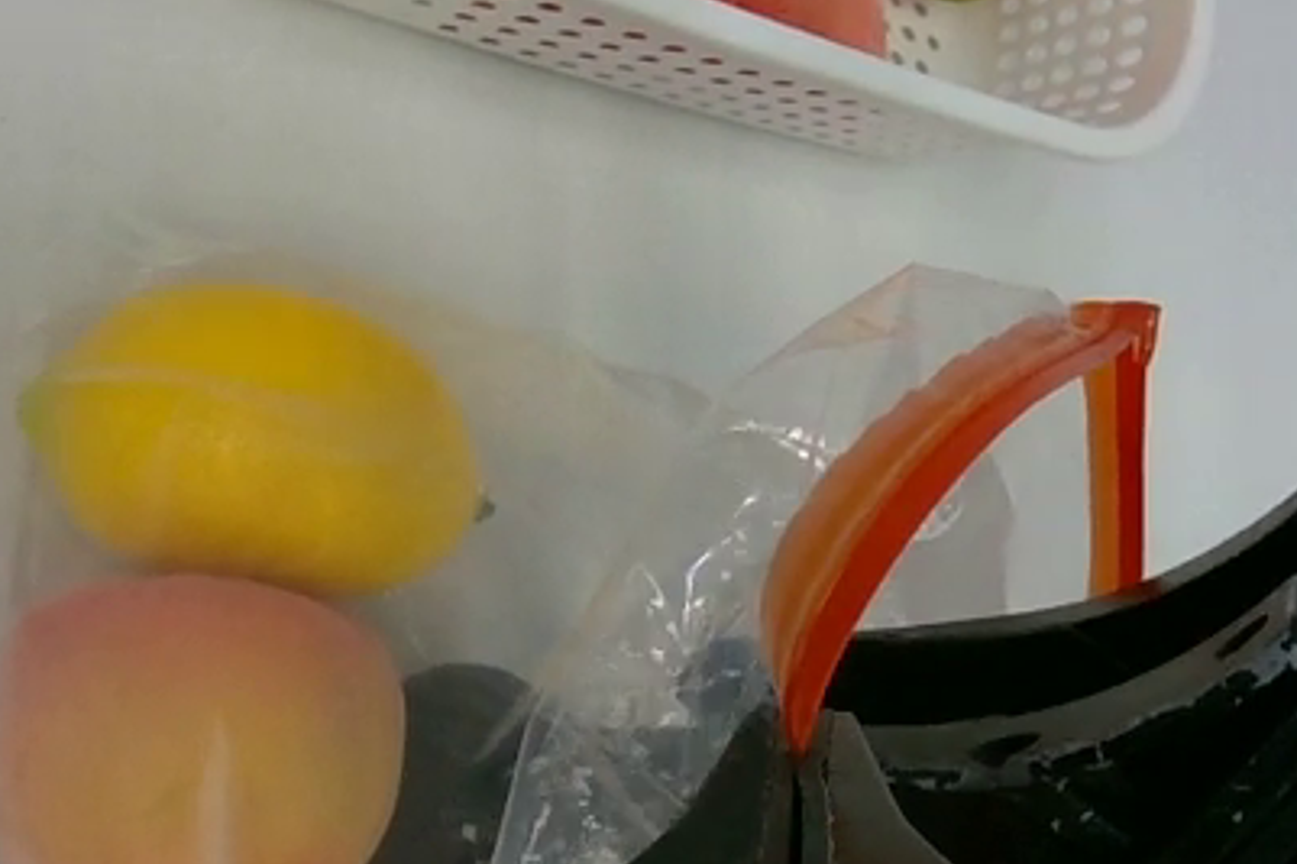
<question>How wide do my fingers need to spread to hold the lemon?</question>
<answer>58 mm.</answer>
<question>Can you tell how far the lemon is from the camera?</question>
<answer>243 mm.</answer>
